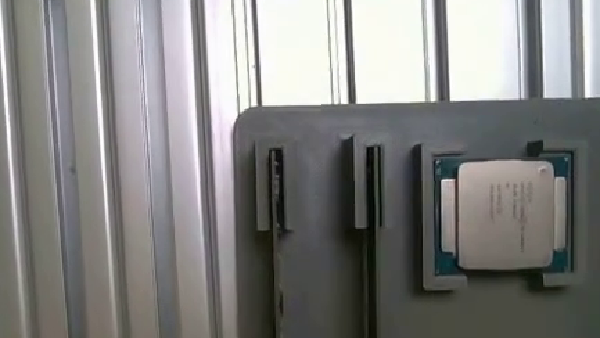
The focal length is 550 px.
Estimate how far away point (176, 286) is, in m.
0.234
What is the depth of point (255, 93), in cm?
23.1
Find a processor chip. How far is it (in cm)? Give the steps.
Pixel: (506, 215)
Edge pixels: (507, 159), (507, 269)
Size in pixels = 269 - 159 = 110 px
Physical size ≈ 4.2 cm
Distance = focal length × physical size / size in pixels = 550 × 4.2 / 110 = 21.0 cm
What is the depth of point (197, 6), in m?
0.231
